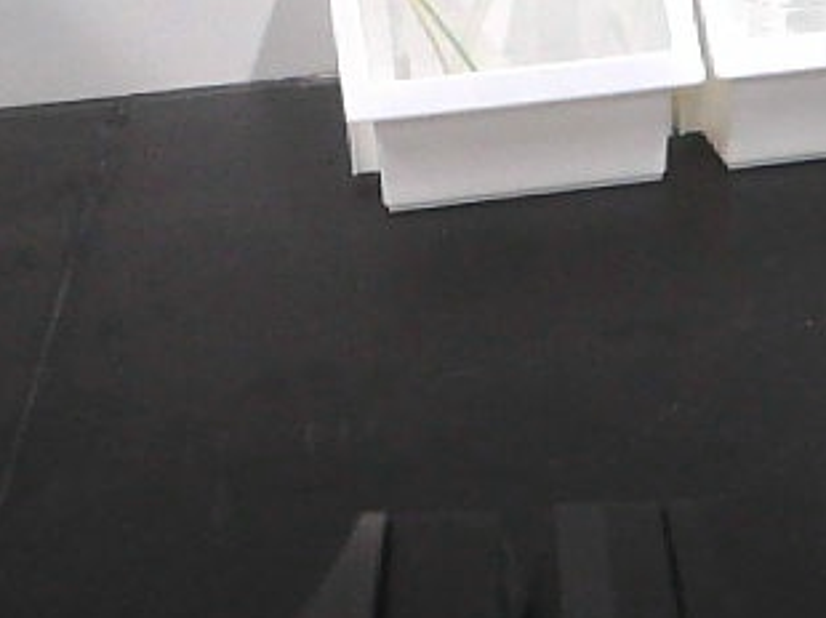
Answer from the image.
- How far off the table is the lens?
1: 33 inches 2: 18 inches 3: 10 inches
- 3
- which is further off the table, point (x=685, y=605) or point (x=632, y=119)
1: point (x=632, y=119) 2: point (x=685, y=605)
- 2
